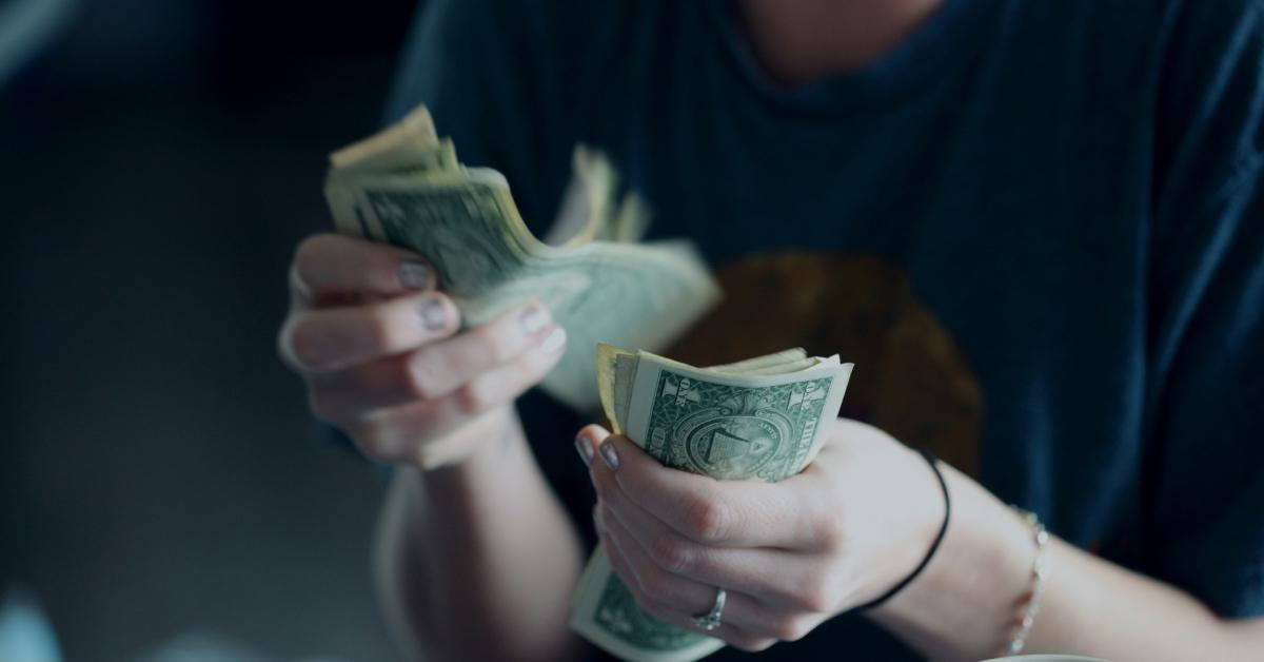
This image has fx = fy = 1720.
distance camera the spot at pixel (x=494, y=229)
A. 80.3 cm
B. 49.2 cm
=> B
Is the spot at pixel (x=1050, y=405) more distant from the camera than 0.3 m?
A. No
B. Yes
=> B
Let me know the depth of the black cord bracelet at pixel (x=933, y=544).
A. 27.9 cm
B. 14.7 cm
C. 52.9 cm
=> C
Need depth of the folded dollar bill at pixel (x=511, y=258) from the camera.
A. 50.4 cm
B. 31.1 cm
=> A
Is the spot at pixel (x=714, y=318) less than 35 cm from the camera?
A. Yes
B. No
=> B
